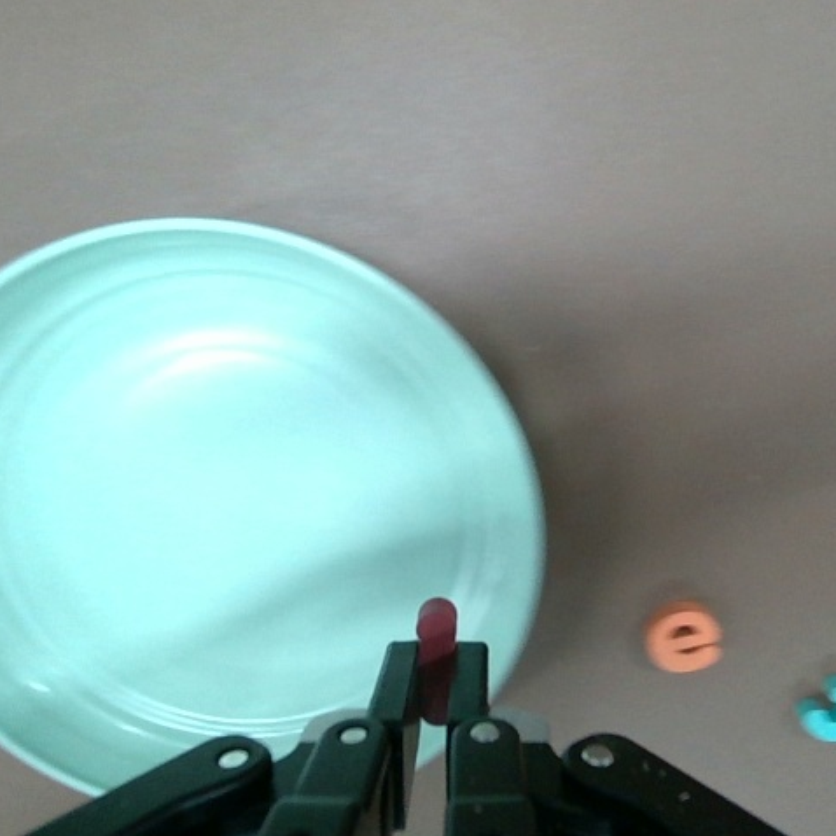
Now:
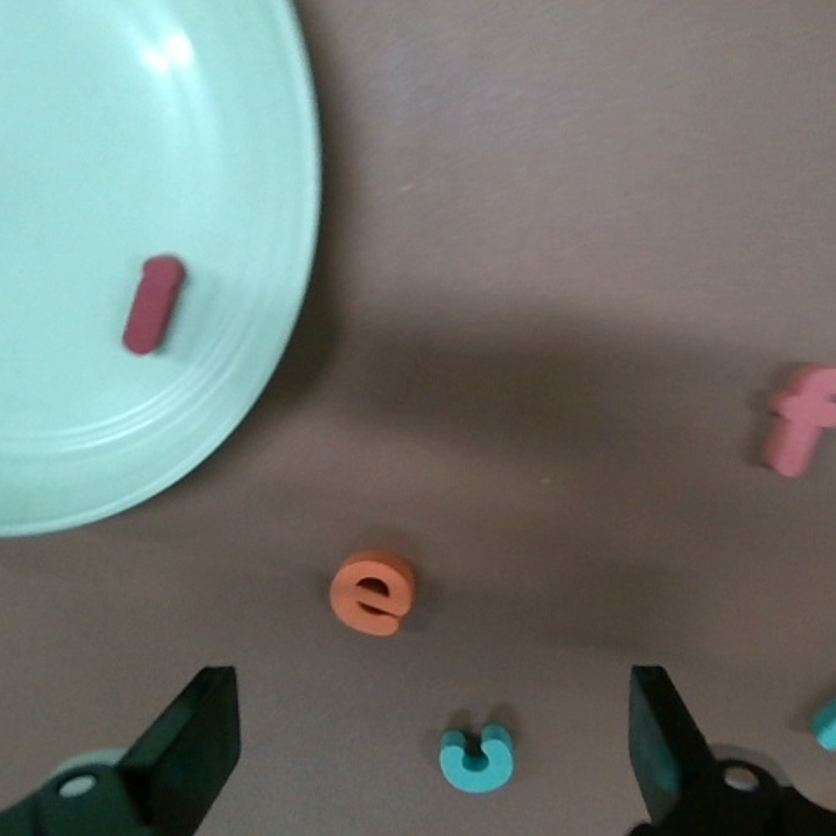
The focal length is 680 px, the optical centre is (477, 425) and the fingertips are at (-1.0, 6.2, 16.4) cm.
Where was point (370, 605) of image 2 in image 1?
[688, 647]
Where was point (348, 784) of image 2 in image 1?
[748, 790]
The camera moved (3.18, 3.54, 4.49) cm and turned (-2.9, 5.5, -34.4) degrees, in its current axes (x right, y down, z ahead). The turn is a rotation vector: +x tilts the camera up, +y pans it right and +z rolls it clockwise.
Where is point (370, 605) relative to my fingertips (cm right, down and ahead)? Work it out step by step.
Same point in image 1: (688, 647)
Lens distortion: small
Without the rotation = (688, 647) rotated by (2.9, -5.5, 34.4) degrees = (473, 667)
Parallax in x = 473 − 370 = 103 px
Pixels from centre = 473 − 477 = -4 px
Depth = (focal length × move right − pixels from centre × move ahead) / parallax = (680 × 3.18 − (-4) × 4.49) / 103 = (2162.4 − (-17.96)) / 103 = 2180.36 / 103 = 21.2 cm
Right of the camera = (x − centre x) × depth / focal length = (370 − 477) × 21.2 / 680 = -3.3 cm
Down from the camera = (y − centre y) × depth / focal length = (605 − 425) × 21.2 / 680 = 5.6 cm
Offset = (right, down, depth) − fingertips = (-3.3, 5.6, 21.2) − (-1.0, 6.2, 16.4) = (-2.3, -0.6, 4.8) cm
Between the fingers? no
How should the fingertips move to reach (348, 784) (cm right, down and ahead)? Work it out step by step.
Same point in image 1: (748, 790)
Lens distortion: small
Without the rotation = (748, 790) rotated by (2.9, -5.5, 34.4) degrees = (443, 809)
Parallax in x = 443 − 348 = 95 px
Pixels from centre = 443 − 477 = -34 px
Depth = (focal length × move right − pixels from centre × move ahead) / parallax = (680 × 3.18 − (-34) × 4.49) / 95 = (2162.4 − (-152.66)) / 95 = 2315.06 / 95 = 24.4 cm
Right of the camera = (x − centre x) × depth / focal length = (348 − 477) × 24.4 / 680 = -4.6 cm
Down from the camera = (y − centre y) × depth / focal length = (784 − 425) × 24.4 / 680 = 12.9 cm
Offset = (right, down, depth) − fingertips = (-4.6, 12.9, 24.4) − (-1.0, 6.2, 16.4) = (-3.6, 6.7, 8.0) cm
Between the fingers? no
